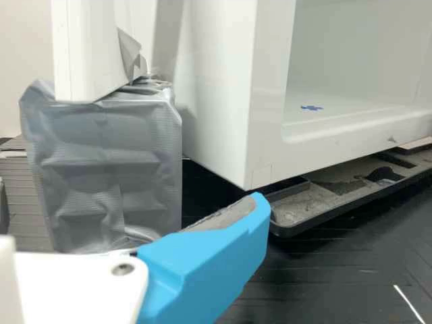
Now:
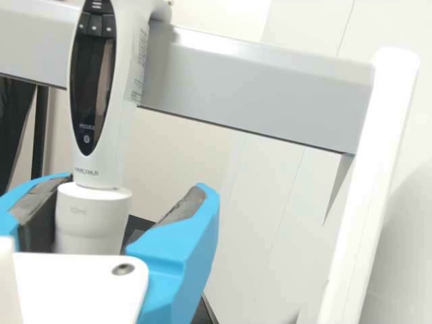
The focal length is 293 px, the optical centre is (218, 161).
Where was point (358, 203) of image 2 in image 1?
out of view
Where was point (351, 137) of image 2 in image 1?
out of view
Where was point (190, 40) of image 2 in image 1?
out of view
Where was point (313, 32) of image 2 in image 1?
out of view
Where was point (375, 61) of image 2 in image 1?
out of view
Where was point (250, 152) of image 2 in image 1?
out of view
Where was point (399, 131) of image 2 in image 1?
out of view
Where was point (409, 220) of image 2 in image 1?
out of view
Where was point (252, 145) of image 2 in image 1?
out of view
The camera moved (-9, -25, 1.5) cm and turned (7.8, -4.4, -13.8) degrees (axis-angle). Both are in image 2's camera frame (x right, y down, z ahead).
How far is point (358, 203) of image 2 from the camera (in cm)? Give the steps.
Same point in image 1: out of view, so can't triangulate
Depth ≈ 15.7 cm
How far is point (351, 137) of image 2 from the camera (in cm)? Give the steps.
Same point in image 1: out of view, so can't triangulate
Depth ≈ 16.2 cm
